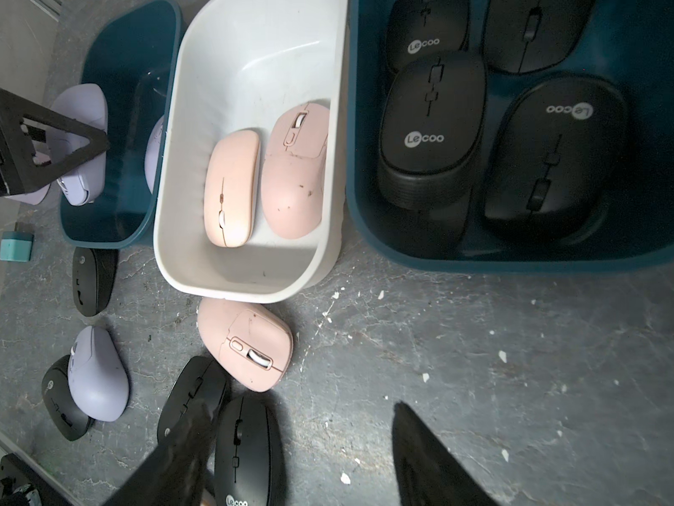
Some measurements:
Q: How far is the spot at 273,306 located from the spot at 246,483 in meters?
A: Looks like 0.130 meters.
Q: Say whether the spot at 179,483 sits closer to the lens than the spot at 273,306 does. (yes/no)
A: Yes.
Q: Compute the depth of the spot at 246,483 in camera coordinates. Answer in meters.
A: Somewhere near 0.214 meters.
